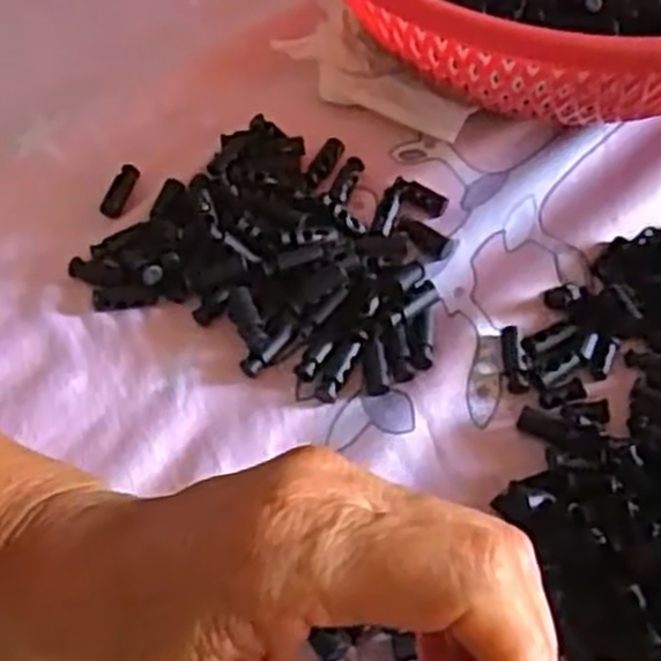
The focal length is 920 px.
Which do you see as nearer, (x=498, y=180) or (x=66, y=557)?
(x=66, y=557)

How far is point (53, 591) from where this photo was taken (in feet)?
0.755

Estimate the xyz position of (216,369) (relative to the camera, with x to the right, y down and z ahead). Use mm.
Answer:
(-43, 14, 358)

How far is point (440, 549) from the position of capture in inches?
7.85

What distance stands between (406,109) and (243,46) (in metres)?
0.093

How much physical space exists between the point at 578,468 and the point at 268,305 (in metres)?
0.128

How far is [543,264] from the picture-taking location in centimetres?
37.2

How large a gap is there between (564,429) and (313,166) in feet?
0.504

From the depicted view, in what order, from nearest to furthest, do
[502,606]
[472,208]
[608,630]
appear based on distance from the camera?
[502,606], [608,630], [472,208]

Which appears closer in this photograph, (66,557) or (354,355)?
(66,557)

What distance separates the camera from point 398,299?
1.167ft

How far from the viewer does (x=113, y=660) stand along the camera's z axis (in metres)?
0.216

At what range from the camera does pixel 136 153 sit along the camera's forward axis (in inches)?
16.23

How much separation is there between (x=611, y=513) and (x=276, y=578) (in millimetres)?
146

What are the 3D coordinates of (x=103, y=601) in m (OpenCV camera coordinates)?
(-0.052, 0.061, 0.223)

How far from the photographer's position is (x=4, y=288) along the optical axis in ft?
1.250

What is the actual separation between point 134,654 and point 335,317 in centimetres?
16.7

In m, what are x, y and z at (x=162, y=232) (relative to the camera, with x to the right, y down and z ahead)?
(-0.069, -0.041, 0.380)

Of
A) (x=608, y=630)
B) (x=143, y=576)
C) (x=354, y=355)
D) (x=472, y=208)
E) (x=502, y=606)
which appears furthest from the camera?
(x=472, y=208)

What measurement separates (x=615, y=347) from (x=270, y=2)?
9.85 inches

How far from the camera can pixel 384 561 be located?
0.199 meters

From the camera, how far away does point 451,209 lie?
0.392 metres

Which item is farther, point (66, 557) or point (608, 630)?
point (608, 630)
